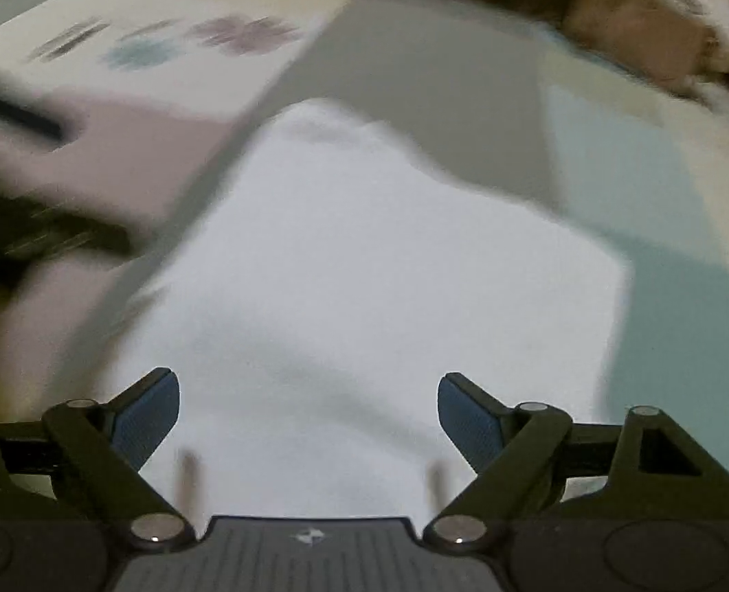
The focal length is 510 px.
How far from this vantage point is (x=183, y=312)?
0.716 ft

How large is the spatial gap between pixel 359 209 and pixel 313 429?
0.421 ft

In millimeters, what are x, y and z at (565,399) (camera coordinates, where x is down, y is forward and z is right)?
(48, 218, 93)

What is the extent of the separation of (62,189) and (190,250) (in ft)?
0.36

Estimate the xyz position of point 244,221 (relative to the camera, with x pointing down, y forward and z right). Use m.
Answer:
(-0.039, 0.260, -0.063)

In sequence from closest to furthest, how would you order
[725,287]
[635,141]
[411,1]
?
[725,287] < [635,141] < [411,1]

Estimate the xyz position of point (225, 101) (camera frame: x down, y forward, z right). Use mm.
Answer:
(-151, 364, -106)

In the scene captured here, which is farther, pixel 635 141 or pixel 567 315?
pixel 635 141

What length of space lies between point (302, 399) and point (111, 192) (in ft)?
0.58

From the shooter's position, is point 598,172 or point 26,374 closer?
point 26,374

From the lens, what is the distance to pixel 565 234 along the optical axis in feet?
0.95

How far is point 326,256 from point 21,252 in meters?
0.16

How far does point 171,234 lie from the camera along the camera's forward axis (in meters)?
0.26

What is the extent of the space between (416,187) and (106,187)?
0.19m

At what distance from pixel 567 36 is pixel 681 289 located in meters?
0.49

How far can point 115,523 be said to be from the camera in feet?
0.19

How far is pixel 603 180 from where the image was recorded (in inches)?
15.26

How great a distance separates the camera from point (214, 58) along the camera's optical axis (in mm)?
411

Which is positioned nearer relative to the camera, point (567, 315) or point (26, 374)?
point (26, 374)

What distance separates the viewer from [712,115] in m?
0.59

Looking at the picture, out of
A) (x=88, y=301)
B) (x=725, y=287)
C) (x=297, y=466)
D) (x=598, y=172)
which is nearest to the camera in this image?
(x=297, y=466)

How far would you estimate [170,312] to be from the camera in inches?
8.55

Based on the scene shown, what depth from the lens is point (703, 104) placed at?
0.61 metres
